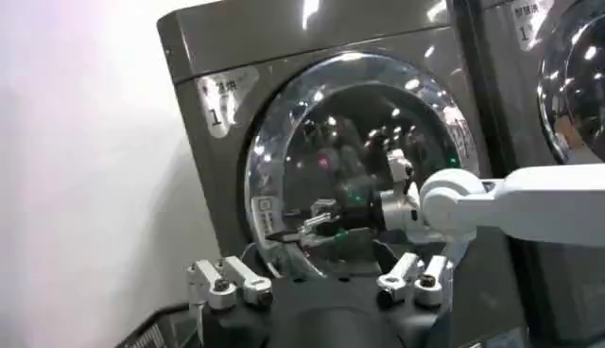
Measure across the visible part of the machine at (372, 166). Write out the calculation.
Real size ≈ 71.4 cm
Endpoints: (208, 205), (484, 140)
Size in pixels = √((484 - 208)² + (205 - 140)²) = 284 px
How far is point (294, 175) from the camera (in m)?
0.681
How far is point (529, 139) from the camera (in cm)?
82.9
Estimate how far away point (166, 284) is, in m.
1.517
